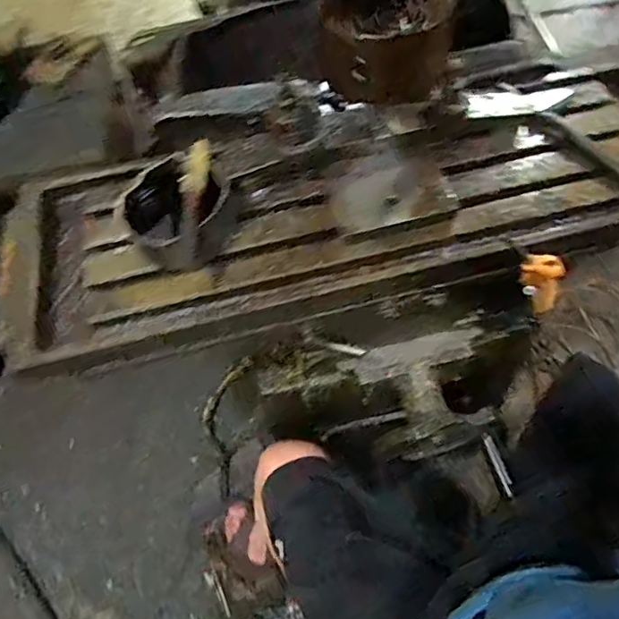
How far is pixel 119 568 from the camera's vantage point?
128.3 centimetres

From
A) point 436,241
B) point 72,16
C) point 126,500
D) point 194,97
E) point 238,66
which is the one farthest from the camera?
point 72,16

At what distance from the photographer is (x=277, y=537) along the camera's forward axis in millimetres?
654

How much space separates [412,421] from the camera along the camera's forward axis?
2.254ft

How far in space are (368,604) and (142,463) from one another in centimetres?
91.2

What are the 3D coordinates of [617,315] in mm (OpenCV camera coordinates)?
(870, 15, 1475)

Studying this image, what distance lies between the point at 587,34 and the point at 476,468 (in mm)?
1858

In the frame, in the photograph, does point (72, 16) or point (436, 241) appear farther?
point (72, 16)

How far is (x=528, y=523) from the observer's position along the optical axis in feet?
2.121

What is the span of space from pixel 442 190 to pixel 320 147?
0.142 meters

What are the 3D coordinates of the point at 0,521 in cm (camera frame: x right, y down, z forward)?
(-70.7, 48.5, 132.5)

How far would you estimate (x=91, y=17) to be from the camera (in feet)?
5.093

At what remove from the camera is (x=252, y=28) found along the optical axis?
2.306 ft

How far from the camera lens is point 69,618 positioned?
1.236 m

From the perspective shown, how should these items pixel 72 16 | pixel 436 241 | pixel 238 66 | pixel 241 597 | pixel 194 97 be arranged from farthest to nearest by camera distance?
pixel 72 16, pixel 241 597, pixel 238 66, pixel 194 97, pixel 436 241

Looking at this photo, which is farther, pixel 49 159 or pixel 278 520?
pixel 49 159

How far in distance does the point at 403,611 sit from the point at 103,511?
965mm

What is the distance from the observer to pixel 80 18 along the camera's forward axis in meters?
1.544

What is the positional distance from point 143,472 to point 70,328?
860 mm

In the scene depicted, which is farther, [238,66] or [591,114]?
[238,66]

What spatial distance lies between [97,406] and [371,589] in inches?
39.55

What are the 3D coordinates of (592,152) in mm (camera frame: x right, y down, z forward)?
(323, -179, 587)

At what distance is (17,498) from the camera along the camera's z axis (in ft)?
4.418
